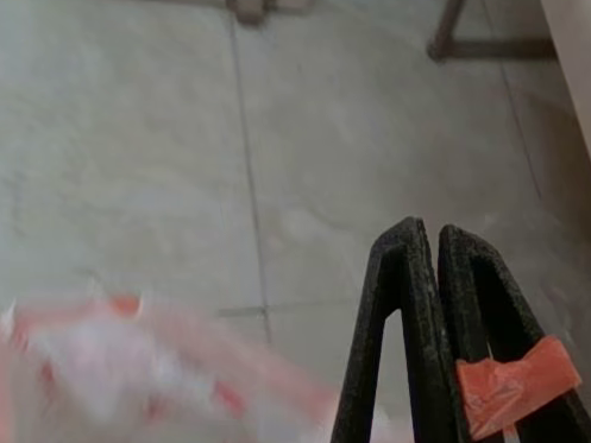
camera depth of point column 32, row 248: 28.7 inches
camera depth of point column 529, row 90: 34.9 inches
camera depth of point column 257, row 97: 32.9 inches
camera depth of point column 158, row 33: 33.8 inches
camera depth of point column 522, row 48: 35.8 inches
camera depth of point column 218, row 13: 34.8 inches
